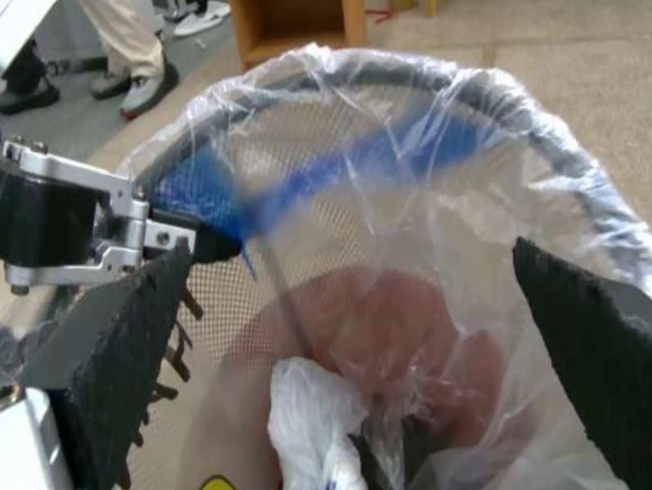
the spot at pixel (309, 101) depth estimate = 0.211 m
depth at the white packet = 0.285 m
range to the spot at pixel (290, 332) = 0.295 m
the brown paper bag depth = not in view
